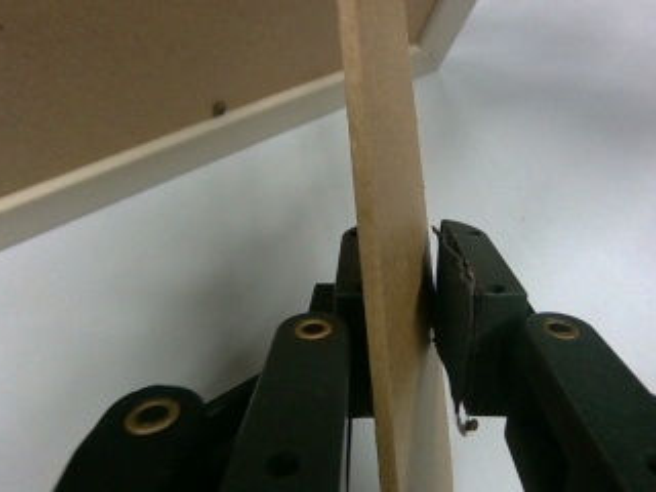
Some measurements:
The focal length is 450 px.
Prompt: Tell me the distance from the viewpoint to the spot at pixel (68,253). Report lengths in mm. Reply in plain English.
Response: Around 167 mm.

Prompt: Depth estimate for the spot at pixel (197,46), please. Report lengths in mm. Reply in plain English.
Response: The camera is 148 mm from the spot at pixel (197,46).

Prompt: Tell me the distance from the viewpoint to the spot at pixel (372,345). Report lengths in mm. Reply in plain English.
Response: About 66 mm from the camera.

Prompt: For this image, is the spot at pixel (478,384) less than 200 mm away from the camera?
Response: yep

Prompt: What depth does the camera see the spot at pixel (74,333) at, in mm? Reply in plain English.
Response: Its depth is about 153 mm.

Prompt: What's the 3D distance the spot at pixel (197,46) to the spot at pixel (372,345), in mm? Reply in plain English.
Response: That's roughly 124 mm.

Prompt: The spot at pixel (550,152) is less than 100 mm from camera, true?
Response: nope

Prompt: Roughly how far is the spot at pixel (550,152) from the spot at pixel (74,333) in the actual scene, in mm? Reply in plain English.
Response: Best guess: 210 mm.

